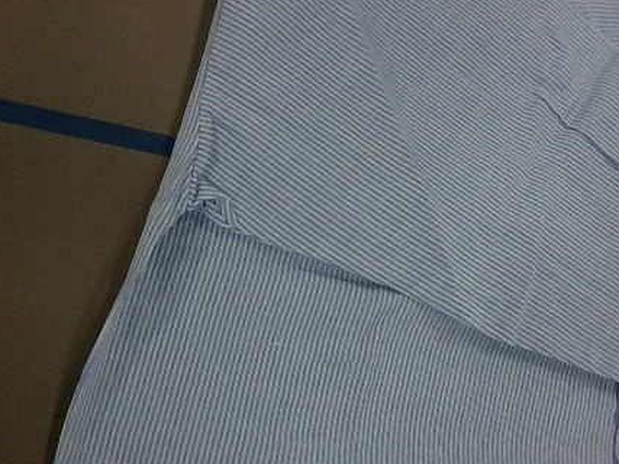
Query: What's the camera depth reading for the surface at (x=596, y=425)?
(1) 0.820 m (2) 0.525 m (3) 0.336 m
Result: 3
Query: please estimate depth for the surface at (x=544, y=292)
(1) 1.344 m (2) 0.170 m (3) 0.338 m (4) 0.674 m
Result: 3
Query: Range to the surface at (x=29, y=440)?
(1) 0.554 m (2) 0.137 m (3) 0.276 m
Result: 3
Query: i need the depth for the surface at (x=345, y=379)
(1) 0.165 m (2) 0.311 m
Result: 2
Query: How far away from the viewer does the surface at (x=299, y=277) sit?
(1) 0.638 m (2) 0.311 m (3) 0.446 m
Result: 2
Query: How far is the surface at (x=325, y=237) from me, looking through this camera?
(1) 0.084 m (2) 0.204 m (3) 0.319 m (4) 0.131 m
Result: 3
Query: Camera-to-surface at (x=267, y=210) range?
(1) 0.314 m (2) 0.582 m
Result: 1
